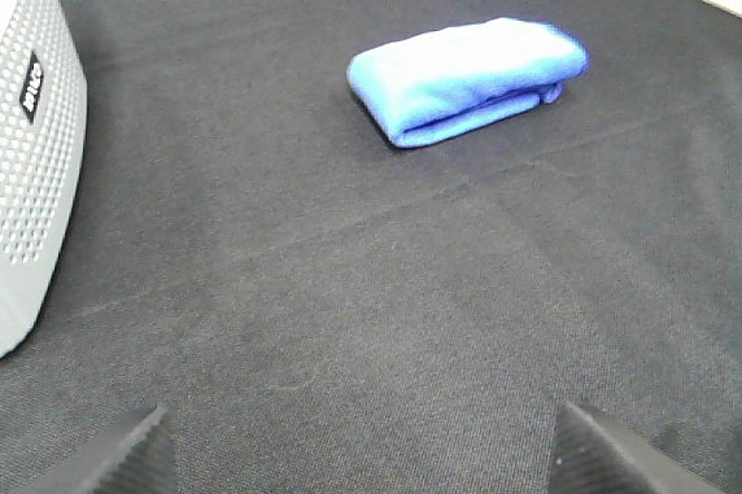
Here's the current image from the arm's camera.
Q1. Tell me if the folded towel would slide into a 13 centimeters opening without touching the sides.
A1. yep

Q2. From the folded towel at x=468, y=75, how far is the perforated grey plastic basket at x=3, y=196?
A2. 35.4 centimeters

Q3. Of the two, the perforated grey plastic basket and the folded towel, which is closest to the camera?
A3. the perforated grey plastic basket

